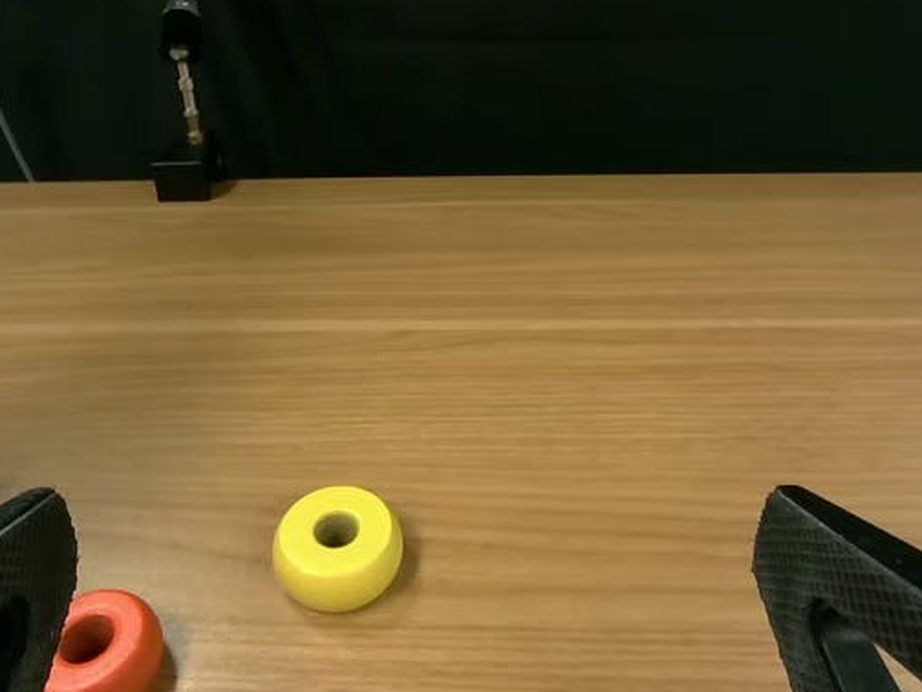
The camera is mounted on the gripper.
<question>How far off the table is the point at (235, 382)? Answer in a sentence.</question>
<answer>The point at (235, 382) is 0.0 cm above the table.</answer>
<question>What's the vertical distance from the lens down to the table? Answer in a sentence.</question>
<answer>The camera is 23.7 cm above the table.</answer>
